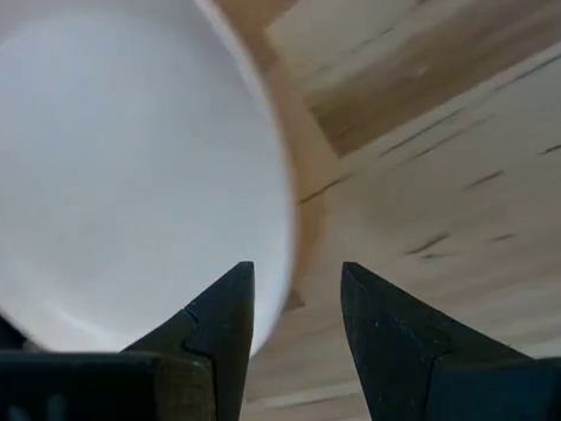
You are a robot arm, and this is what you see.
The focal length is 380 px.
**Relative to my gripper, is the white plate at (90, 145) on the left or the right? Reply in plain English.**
To reach the white plate at (90, 145), the hand has to go left.

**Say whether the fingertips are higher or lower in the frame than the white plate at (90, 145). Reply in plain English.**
The fingertips are lower in the frame.

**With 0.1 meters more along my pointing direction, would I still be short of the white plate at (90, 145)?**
no

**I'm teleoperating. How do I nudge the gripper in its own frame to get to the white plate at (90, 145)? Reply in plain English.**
The TCP reaches the white plate at (90, 145) after a tool-frame translation of 0.083 meters left, 0.029 meters up and 0.059 meters forward.

